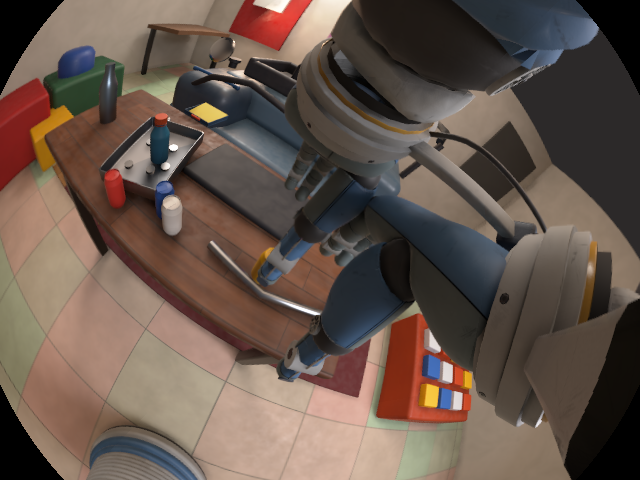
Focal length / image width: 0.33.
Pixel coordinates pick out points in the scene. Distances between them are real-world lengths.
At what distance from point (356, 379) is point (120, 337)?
1459mm

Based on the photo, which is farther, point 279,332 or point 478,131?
point 478,131

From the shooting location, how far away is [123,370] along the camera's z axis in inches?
22.31

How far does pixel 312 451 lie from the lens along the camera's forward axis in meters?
0.799

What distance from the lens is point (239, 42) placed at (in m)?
2.208

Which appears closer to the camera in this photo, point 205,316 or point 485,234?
point 205,316

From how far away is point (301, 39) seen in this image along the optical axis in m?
2.086

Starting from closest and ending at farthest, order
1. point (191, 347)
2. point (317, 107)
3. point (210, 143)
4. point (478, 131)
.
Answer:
point (317, 107) → point (210, 143) → point (191, 347) → point (478, 131)

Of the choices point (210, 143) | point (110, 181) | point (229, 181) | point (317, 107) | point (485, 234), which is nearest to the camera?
point (317, 107)

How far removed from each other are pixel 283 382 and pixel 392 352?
0.892 metres

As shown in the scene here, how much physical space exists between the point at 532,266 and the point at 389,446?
73.73 inches

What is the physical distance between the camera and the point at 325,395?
107.1 centimetres

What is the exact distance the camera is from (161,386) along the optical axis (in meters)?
0.649

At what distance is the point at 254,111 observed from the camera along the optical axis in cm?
138.9

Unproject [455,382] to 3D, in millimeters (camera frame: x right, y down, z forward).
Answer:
(1088, 1145, 1179)

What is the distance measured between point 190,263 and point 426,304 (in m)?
0.427

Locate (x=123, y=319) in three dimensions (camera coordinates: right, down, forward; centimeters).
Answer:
(-101.7, 41.2, 70.1)

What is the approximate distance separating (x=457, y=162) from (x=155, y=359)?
157.51 inches

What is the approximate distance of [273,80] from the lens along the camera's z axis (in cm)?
128.7

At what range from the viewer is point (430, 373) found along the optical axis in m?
1.103

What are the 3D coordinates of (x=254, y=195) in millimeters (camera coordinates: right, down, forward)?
(-174, -118, 535)

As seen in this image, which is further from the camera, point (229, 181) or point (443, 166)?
point (229, 181)

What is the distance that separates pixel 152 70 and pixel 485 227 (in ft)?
20.796
